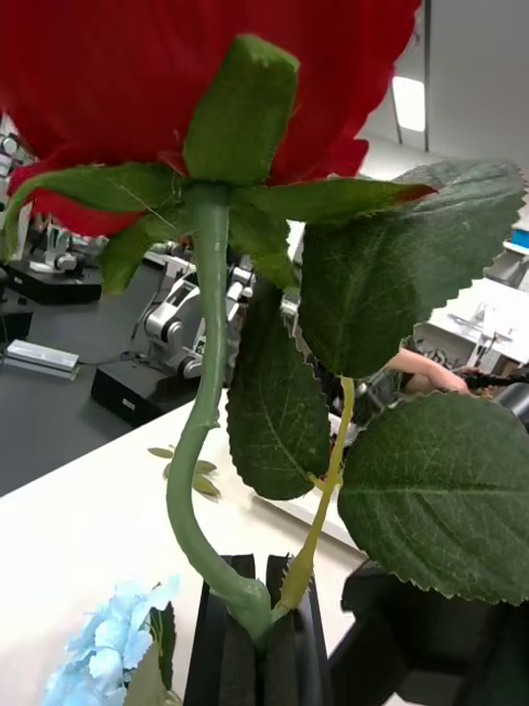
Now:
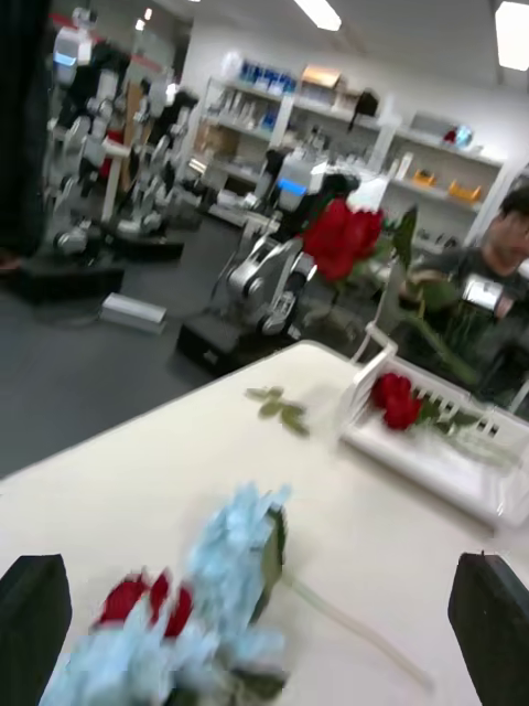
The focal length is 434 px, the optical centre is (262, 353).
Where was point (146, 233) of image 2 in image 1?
[60, 273]
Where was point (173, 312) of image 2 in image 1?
[88, 358]
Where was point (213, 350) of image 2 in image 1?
[130, 396]
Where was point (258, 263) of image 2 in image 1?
[176, 305]
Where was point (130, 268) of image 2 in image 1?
[41, 311]
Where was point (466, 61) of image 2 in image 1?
[370, 121]
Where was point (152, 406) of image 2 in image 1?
[60, 462]
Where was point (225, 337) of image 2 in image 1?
[143, 382]
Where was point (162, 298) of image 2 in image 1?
[77, 342]
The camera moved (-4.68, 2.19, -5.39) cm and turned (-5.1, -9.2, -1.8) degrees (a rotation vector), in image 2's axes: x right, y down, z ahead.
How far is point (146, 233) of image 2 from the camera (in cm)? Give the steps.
In image 1: (60, 273)
Lens distortion: small
Without the rotation = (60, 273) rotated by (5.1, 9.2, 1.8) degrees = (139, 233)
Parallax in x = 139 - 146 = -7 px, too small to triangulate
Depth: about 392.7 cm
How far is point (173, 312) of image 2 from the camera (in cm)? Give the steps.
In image 1: (88, 358)
Lens distortion: small
Without the rotation = (88, 358) rotated by (5.1, 9.2, 1.8) degrees = (165, 316)
Parallax in x = 165 - 173 = -8 px, too small to triangulate
Depth: about 299.8 cm
